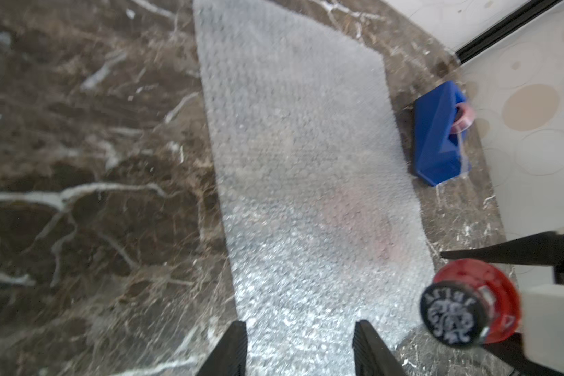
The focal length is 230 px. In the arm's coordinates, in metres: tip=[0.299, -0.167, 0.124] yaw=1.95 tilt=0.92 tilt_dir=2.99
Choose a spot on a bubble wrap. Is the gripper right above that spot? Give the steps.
Bubble wrap: pixel (330, 255)
Going straight down, the gripper lands at: (221, 305)
Gap right in the picture ≈ 0.115 m
Gap up in the picture ≈ 0.040 m
Picture right, in the arm's axes = (cos(yaw), sin(yaw)) = (cos(1.95), sin(1.95)) = (-0.370, 0.929)
Picture up, in the arm's axes = (-sin(yaw), cos(yaw)) = (-0.929, -0.370)
Move = gap right × picture right + gap up × picture up = 0.115 × (-0.370, 0.929) + 0.040 × (-0.929, -0.370) = (-0.080, 0.092) m
Goal = tip + move = (0.299, -0.167) + (-0.080, 0.092) = (0.219, -0.075) m
Distance to move = √((-0.080)² + 0.092²) = 0.122 m
Lined up (within 0.02 m)? 0.122 ≥ 0.02, so no
